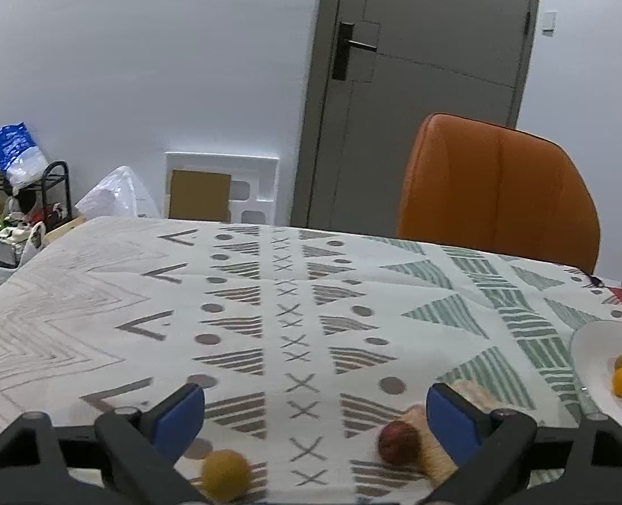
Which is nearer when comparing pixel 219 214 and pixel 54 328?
pixel 54 328

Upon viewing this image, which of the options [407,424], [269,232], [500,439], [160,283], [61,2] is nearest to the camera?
[500,439]

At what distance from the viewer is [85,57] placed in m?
1.428

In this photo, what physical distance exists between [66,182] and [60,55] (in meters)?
0.560

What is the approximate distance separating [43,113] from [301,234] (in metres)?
1.643

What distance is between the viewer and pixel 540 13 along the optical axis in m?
1.382

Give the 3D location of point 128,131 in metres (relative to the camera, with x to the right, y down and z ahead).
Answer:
(-0.748, -0.511, 1.575)

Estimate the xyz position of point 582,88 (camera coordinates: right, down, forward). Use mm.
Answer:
(927, -592, 1158)

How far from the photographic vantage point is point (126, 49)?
143.5cm

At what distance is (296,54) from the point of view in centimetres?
149.6

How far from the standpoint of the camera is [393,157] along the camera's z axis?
167.2cm

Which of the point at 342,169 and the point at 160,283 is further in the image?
the point at 342,169

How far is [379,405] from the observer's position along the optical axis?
0.836 feet

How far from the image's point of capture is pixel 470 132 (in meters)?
0.755

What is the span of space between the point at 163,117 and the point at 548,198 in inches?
55.42

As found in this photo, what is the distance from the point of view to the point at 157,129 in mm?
1583

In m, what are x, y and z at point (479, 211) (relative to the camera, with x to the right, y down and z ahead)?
(0.324, -0.084, 0.766)

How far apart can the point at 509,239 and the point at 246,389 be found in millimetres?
715

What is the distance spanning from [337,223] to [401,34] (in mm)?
834

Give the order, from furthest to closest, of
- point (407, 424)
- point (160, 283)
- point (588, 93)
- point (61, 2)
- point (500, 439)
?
point (61, 2) > point (588, 93) > point (160, 283) > point (407, 424) > point (500, 439)

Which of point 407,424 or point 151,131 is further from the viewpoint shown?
point 151,131

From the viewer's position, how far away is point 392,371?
28.3 cm

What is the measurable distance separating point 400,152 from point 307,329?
57.83 inches
